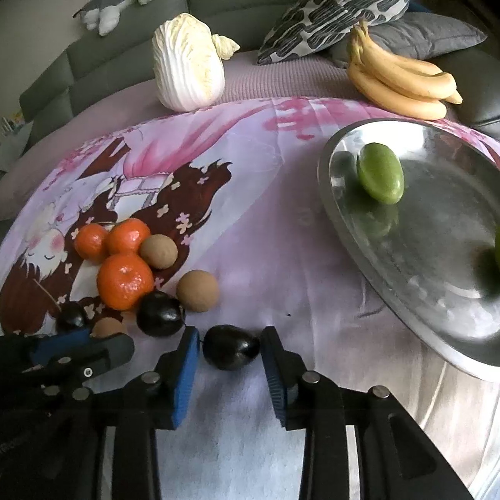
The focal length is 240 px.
**Scanning the photo from top to bottom, do you reach the dark cherry @ column 231, row 346 after the napa cabbage?**
Yes.

**Would the NumPy slice img[:, :img.shape[1] // 2] include the part of the steel tray @ column 377, row 246?**
No.

**Which side of the frame, right or left, holds the steel tray @ column 377, row 246?**
Right.

